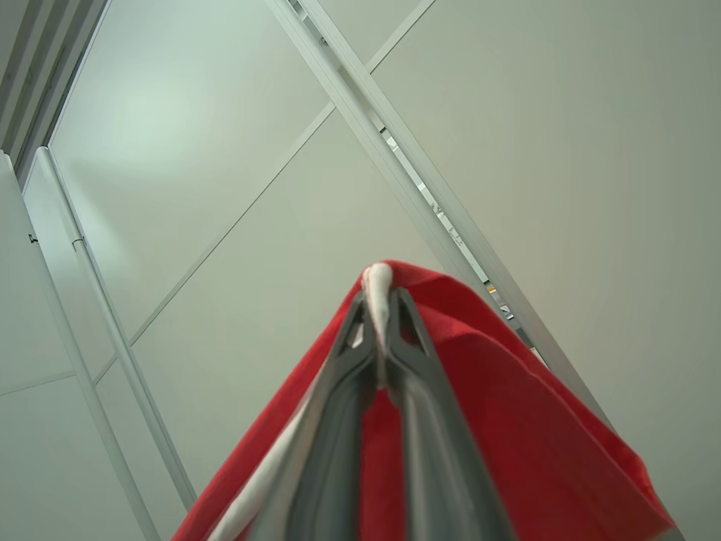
[request] How far back from the lens is the point at (438, 63), in centimetres? Just the number.
[reply] 50.3
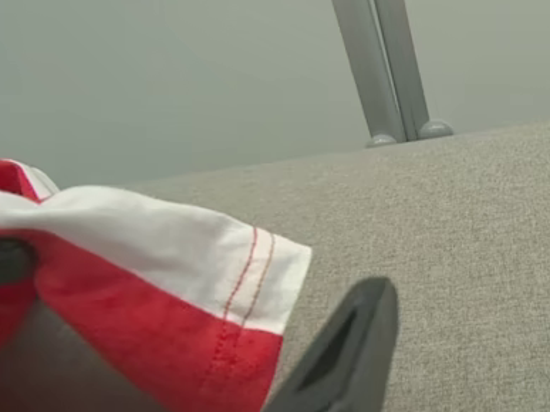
[request] How far back from the lens is the point at (549, 95), in centimetres? Just the number.
[reply] 72.1
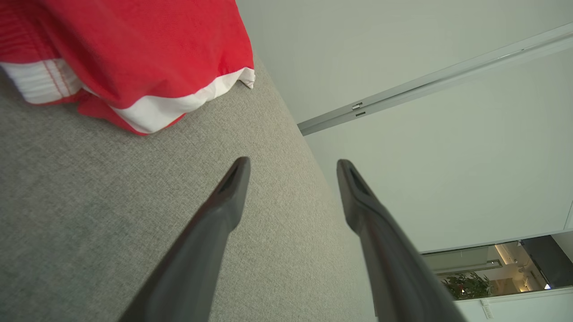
[request] How far back from the lens is the white-trimmed hem @ (170, 108), in centimetres? Just the number.
[reply] 14.2
